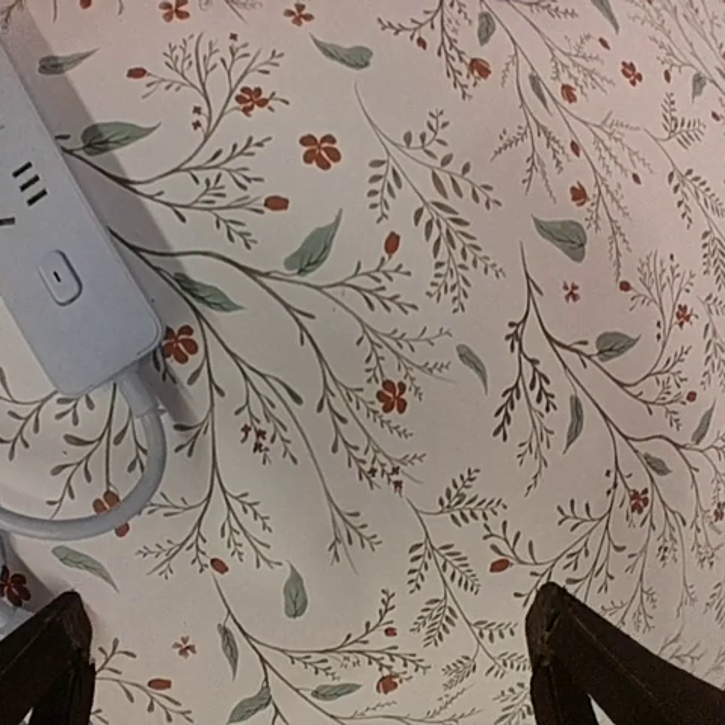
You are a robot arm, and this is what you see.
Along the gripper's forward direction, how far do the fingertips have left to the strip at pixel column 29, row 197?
About 10.2 centimetres, forward only.

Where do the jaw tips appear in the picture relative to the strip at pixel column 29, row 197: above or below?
The jaw tips appear below the strip at pixel column 29, row 197 in the picture.

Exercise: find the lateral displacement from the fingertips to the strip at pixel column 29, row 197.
9.5 centimetres left, roughly.

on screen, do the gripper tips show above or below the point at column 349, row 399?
In the frame, the gripper tips are below the point at column 349, row 399.

